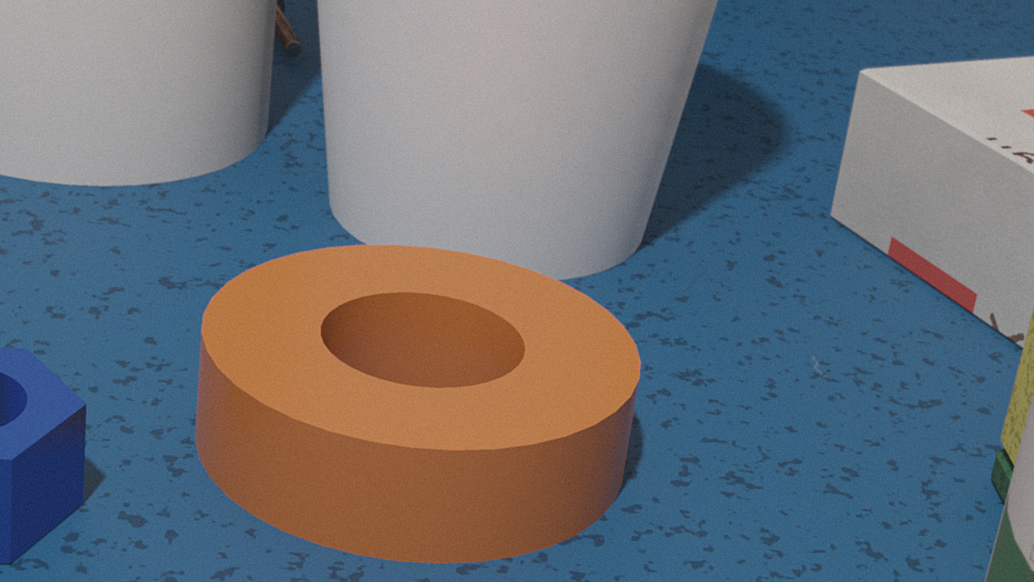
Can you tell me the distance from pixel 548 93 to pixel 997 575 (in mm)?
164

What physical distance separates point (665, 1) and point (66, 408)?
0.442 feet

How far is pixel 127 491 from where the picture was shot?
0.307 m

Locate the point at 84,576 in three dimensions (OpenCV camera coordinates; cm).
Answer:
(-6.0, 4.0, 28.6)

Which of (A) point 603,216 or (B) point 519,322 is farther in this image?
(A) point 603,216

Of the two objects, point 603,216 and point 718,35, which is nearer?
point 603,216

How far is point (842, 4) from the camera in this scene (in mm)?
579

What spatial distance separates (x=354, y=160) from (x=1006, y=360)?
0.417 feet

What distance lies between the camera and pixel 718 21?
0.551 m

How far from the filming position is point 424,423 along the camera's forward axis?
0.975ft

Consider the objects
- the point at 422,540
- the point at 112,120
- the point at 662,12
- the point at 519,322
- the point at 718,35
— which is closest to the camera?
the point at 422,540

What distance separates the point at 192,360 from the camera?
34.6 centimetres

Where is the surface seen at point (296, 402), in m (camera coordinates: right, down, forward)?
(-0.032, 0.016, 0.298)

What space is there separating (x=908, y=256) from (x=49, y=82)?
0.564 feet

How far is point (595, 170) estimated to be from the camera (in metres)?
0.381

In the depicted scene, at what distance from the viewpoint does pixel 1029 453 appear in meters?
0.218

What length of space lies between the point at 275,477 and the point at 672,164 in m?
0.177

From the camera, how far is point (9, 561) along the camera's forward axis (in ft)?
0.938

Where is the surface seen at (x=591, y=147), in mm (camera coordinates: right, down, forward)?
(14, -26, 377)

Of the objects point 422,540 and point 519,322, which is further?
point 519,322

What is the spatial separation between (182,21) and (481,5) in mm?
71

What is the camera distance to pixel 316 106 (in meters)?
0.459

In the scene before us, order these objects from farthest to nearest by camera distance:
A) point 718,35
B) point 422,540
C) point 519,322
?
point 718,35, point 519,322, point 422,540
